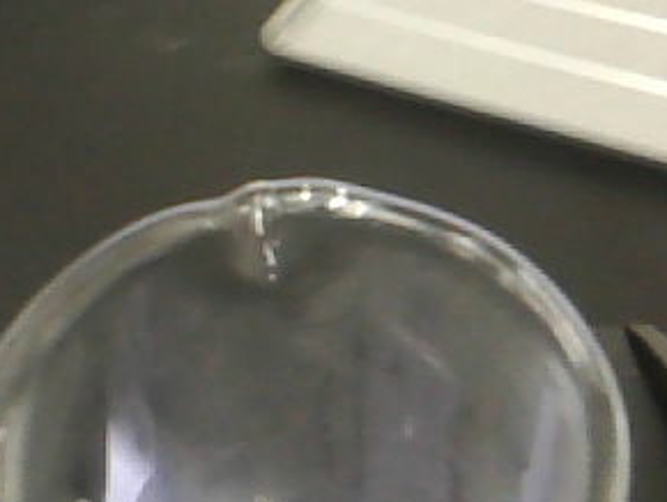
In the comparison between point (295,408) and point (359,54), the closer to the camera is point (295,408).
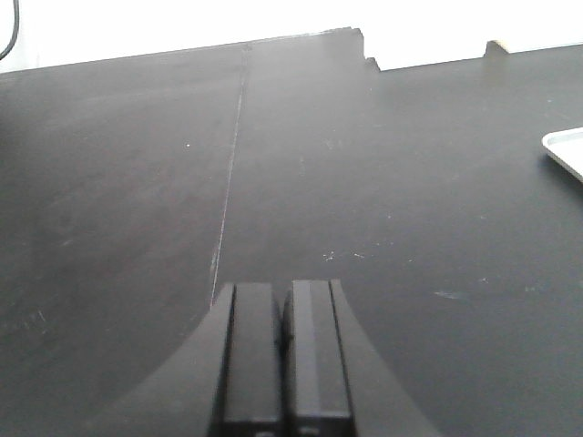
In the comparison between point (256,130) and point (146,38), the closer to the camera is point (256,130).
